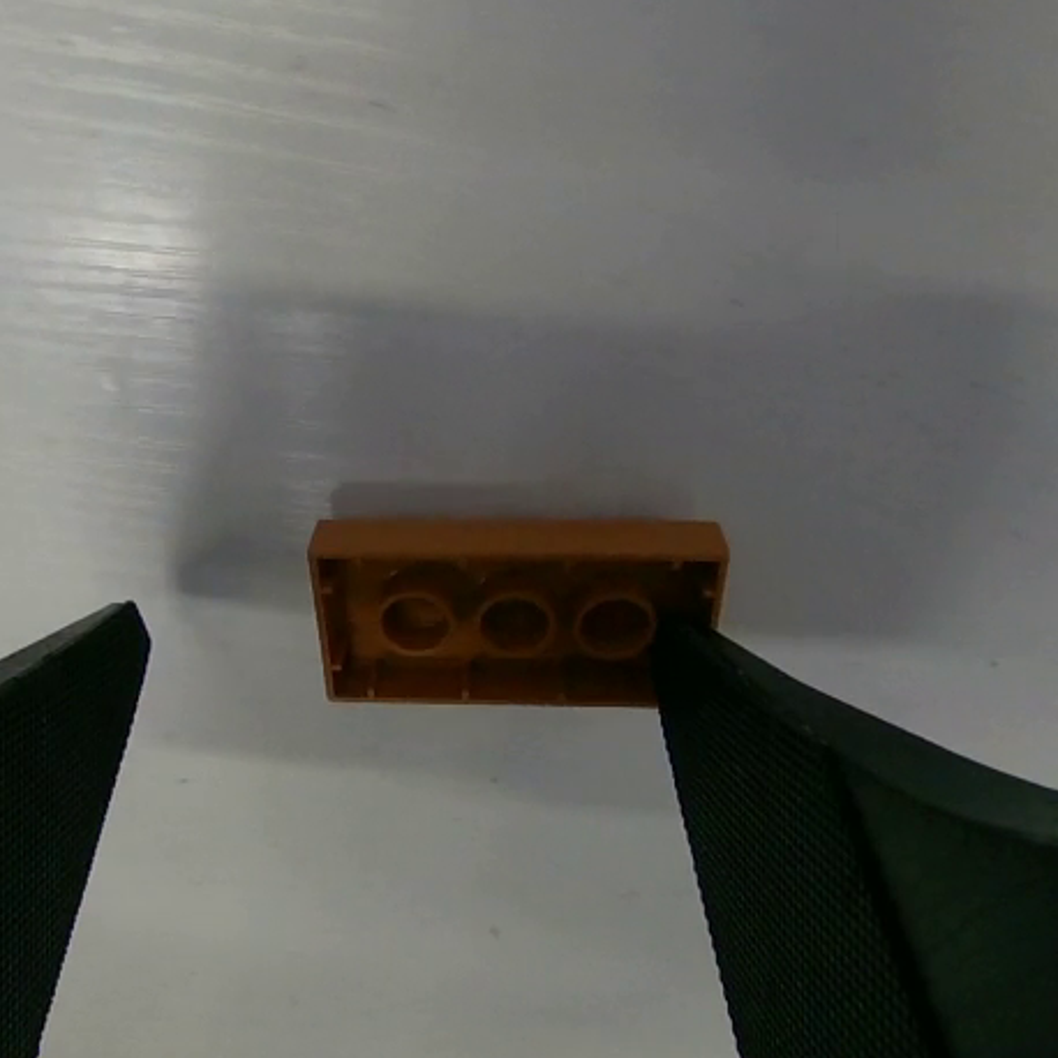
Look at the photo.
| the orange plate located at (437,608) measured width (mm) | 31 |
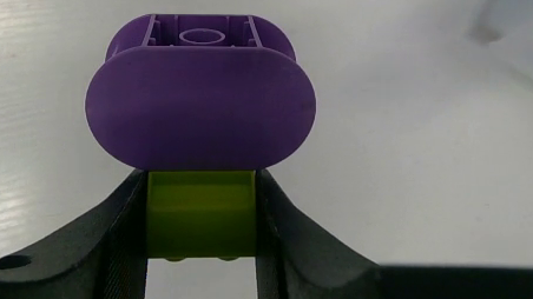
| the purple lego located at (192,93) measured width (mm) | 62 |
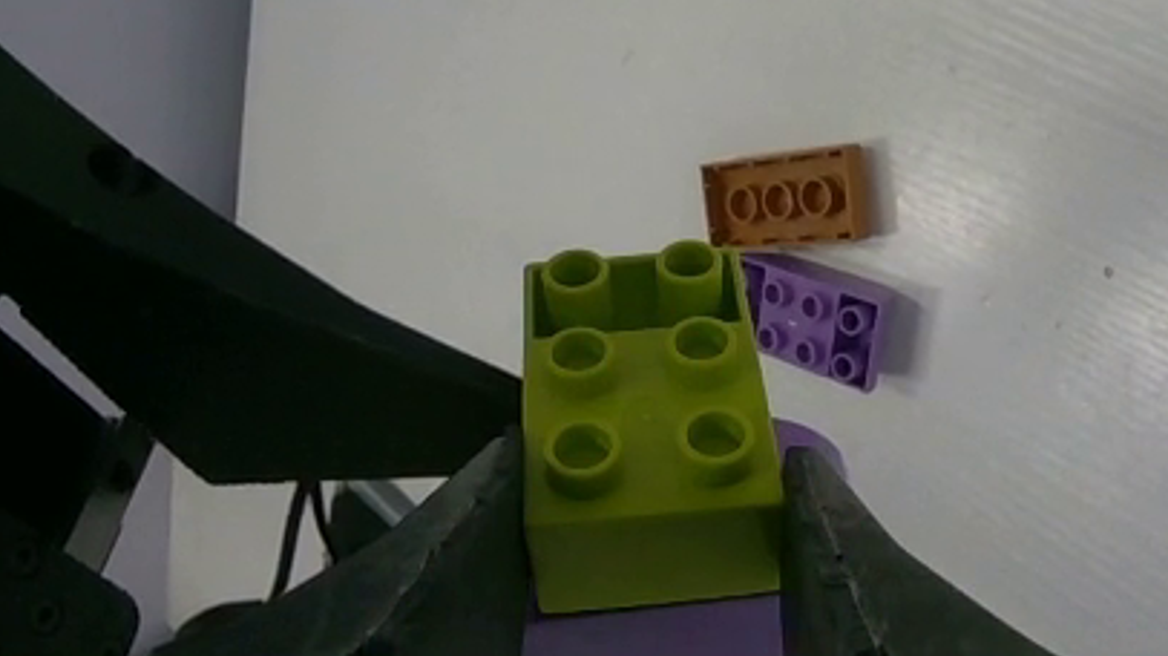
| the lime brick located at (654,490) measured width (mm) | 31 |
